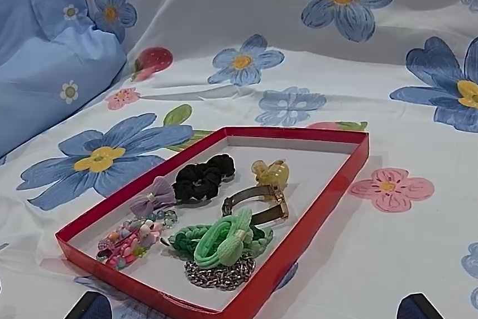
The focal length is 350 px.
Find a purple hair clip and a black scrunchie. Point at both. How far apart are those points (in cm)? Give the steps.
Purple hair clip: pixel (159, 196), depth ≈ 34.2 cm
Black scrunchie: pixel (196, 183), depth ≈ 37.7 cm
Difference in the image plane ≈ 3.6 cm
Depth difference = 37.7 - 34.2 = 3.5 cm
Straight-line distance = sqrt(difference in the image plane^2 + depth difference^2) = sqrt(3.6^2 + 3.5^2) = 5.0 cm
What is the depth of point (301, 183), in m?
0.356
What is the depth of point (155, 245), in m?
0.299
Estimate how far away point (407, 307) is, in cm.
9.9
